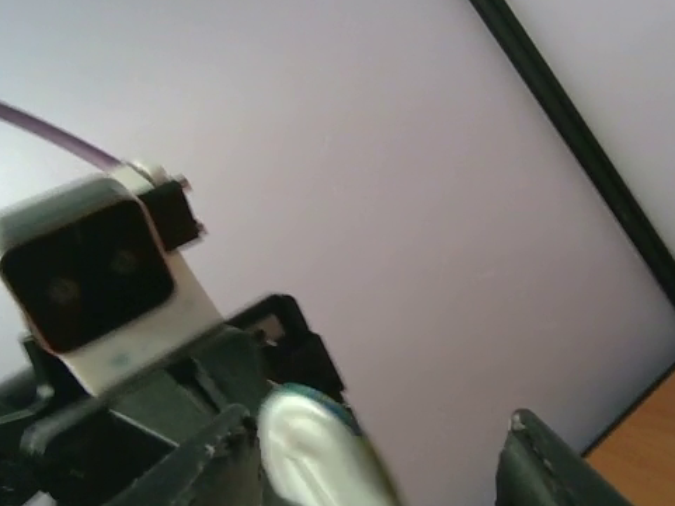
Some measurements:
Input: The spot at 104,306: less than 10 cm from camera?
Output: No
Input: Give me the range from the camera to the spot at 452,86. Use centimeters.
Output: About 75.7 cm
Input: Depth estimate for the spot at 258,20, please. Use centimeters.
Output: About 71.0 cm
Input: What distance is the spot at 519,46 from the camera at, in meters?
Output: About 0.754 m
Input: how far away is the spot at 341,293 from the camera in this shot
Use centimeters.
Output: About 71.5 cm
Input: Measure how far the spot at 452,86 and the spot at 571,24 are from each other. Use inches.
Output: About 6.7 in
